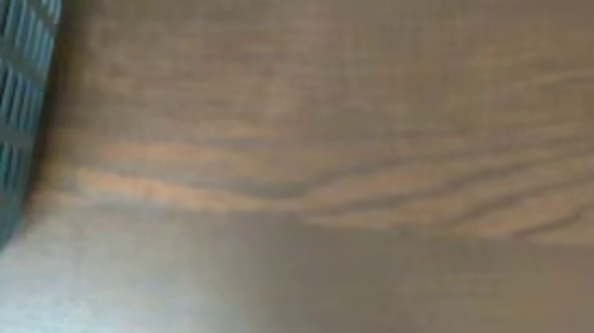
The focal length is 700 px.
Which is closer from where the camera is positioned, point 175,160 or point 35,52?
point 35,52

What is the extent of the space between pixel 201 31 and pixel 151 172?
105mm

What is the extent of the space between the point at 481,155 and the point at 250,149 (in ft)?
0.52

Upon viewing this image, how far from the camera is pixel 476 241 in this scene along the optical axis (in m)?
0.49

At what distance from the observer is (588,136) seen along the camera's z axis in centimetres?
50.0

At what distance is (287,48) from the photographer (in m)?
0.49

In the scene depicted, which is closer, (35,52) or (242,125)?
(35,52)

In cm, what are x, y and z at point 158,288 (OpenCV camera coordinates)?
(-9.3, 8.1, 46.8)

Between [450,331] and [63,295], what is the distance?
0.26 metres

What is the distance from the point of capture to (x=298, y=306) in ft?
1.56

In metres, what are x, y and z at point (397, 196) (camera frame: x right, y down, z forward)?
(0.066, 0.019, 0.486)

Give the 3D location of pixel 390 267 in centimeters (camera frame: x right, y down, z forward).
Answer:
(6.1, 6.6, 48.2)

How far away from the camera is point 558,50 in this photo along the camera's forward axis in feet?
1.65

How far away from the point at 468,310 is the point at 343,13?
0.22m

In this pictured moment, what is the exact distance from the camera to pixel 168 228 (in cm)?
47.1

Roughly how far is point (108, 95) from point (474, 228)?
265 mm

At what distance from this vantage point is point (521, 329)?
0.49m

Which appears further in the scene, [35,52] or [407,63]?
[407,63]

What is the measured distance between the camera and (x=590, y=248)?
0.49 m

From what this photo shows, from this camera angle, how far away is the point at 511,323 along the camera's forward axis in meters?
0.49

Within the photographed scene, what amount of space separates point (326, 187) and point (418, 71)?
0.342 feet
